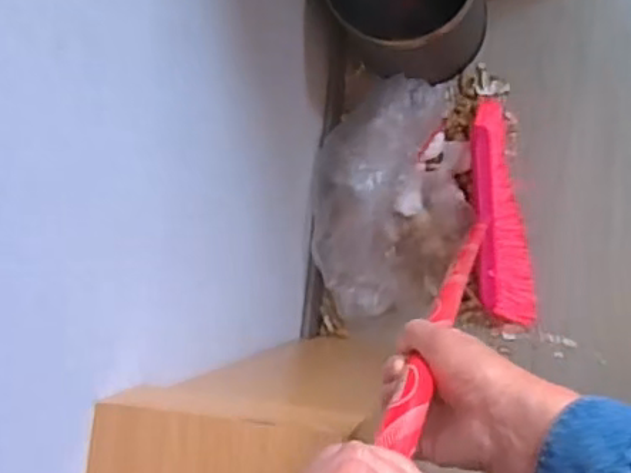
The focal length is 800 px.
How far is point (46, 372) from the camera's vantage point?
0.579 meters

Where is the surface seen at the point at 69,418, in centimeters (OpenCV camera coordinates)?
(-17.6, 13.0, 61.5)

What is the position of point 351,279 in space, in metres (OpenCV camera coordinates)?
(0.058, 0.064, 1.224)

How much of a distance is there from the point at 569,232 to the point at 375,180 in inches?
12.27

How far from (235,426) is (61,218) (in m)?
0.200

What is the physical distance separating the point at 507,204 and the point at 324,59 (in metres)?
0.345

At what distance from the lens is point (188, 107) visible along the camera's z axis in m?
0.741

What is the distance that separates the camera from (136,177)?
662 mm

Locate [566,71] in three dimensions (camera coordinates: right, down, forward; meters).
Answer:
(0.376, -0.247, 1.142)

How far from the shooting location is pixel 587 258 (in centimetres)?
116.9

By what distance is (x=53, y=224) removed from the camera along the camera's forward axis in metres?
0.559

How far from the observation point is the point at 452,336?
0.485 meters

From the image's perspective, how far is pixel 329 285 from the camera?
1222mm

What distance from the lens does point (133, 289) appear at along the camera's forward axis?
0.686m

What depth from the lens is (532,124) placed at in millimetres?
1179
